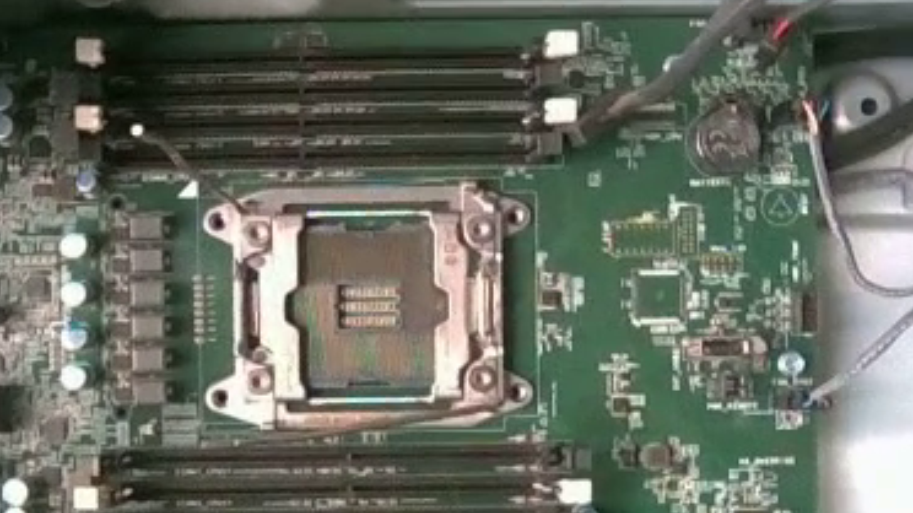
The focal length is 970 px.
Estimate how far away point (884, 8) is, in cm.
30.4
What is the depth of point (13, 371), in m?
0.310
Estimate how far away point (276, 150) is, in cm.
30.5
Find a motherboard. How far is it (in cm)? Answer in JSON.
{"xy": [327, 352], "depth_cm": 30.6}
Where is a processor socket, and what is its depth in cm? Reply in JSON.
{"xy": [364, 288], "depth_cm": 30.6}
